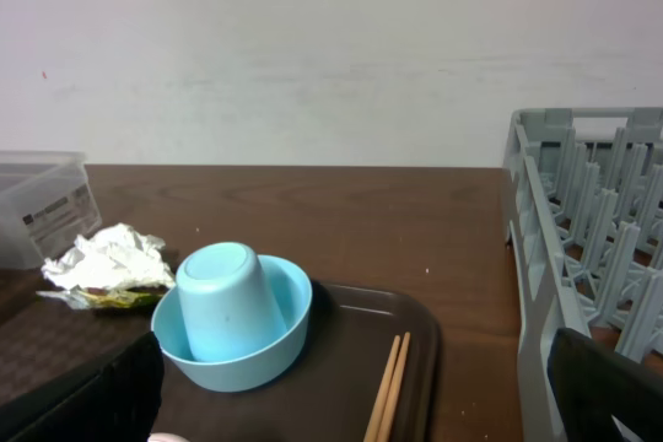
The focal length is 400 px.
Query: Would the pale blue-white cup near x=233, y=323 go between two walls 3 centimetres apart?
Result: nope
Query: Give the depth of the pale blue-white cup near x=233, y=323 relative to the camera. I need it in cm. Spell it out.
Result: twenty-seven centimetres
